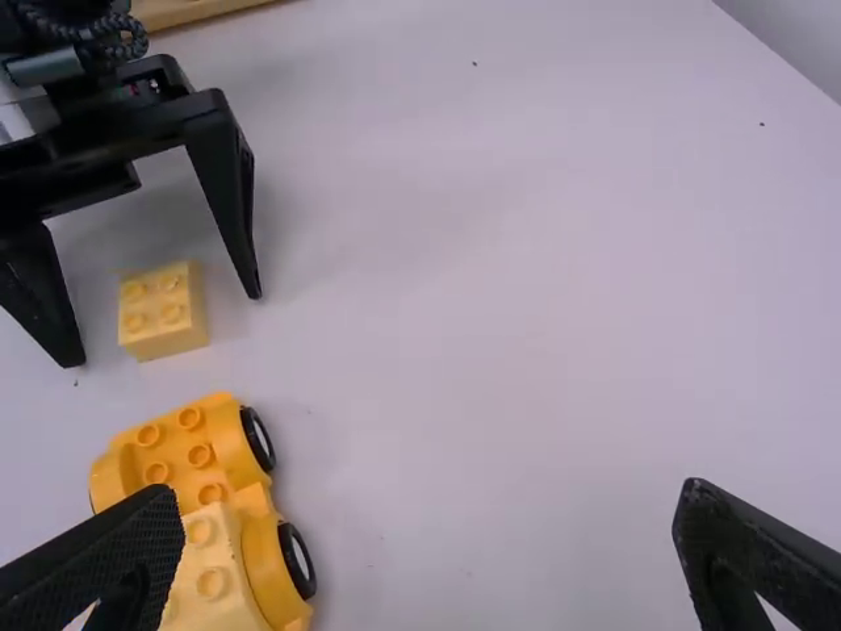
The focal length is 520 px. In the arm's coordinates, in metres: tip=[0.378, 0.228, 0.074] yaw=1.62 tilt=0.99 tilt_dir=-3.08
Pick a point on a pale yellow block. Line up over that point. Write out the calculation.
Pale yellow block: at (212, 598)
Where the gripper would land: (432, 567)
Error right in the picture ≈ -0.067 m
Error up in the picture ≈ -0.012 m
Picture right, in the arm's axes = (cos(yaw), sin(yaw)) = (cos(1.62), sin(1.62)) = (-0.049, 0.999)
Picture up, in the arm's axes = (-sin(yaw), cos(yaw)) = (-0.999, -0.049)
Move = error right × picture right + error up × picture up = -0.067 × (-0.049, 0.999) + (-0.012) × (-0.999, -0.049) = (0.015, -0.066) m
Target = tip + move = (0.378, 0.228) + (0.015, -0.066) = (0.393, 0.162) m
Distance to move = √(0.015² + (-0.066)²) = 0.068 m
Lined up to begin with (within 0.02 m)? 0.068 ≥ 0.02, so no
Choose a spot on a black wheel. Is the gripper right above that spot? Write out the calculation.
Black wheel: at (296, 555)
Where the gripper would land: (432, 567)
Error right in the picture ≈ -0.046 m
Error up in the picture ≈ 0.001 m
Picture right, in the arm's axes = (cos(yaw), sin(yaw)) = (cos(1.62), sin(1.62)) = (-0.049, 0.999)
Picture up, in the arm's axes = (-sin(yaw), cos(yaw)) = (-0.999, -0.049)
Move = error right × picture right + error up × picture up = -0.046 × (-0.049, 0.999) + 0.001 × (-0.999, -0.049) = (0.001, -0.046) m
Target = tip + move = (0.378, 0.228) + (0.001, -0.046) = (0.379, 0.182) m
Distance to move = √(0.001² + (-0.046)²) = 0.046 m
Lined up (within 0.02 m)? 0.046 ≥ 0.02, so no
